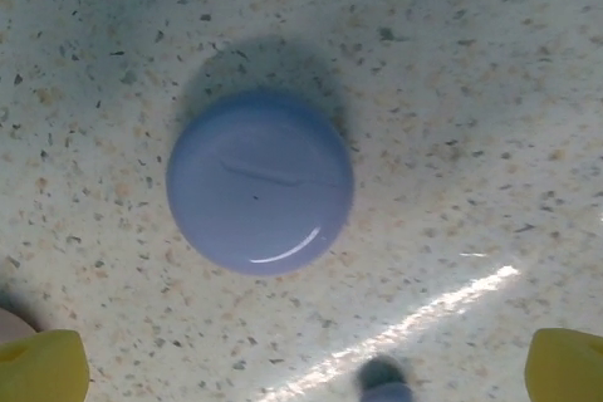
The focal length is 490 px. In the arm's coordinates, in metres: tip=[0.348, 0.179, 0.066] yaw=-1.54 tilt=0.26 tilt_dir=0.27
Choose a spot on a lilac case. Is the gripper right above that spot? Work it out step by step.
Lilac case: at (259, 181)
Spot straight below the gripper: (313, 274)
Error right in the image ≈ -0.013 m
Error up in the image ≈ 0.025 m
Image right, in the arm's axes = (cos(yaw), sin(yaw)) = (cos(-1.54), sin(-1.54)) = (0.031, -1.000)
Image up, in the arm's axes = (-sin(yaw), cos(yaw)) = (1.000, 0.031)
Move = error right · image right + error up · image up = -0.013 · (0.031, -1.000) + 0.025 · (1.000, 0.031) = (0.025, 0.014) m
Target = tip + move = (0.348, 0.179) + (0.025, 0.014) = (0.373, 0.193) m
Distance to move = √(0.025² + 0.014²) = 0.029 m
Lined up (within 0.02 m)? 0.029 ≥ 0.02, so no
